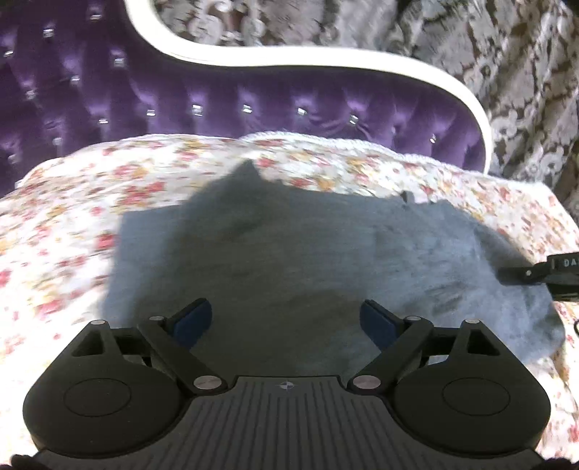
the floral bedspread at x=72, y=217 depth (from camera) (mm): 220
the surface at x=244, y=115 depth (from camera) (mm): 426
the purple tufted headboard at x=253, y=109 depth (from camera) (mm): 421
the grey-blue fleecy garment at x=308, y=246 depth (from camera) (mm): 230
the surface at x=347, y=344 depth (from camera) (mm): 161
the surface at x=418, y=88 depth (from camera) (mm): 403
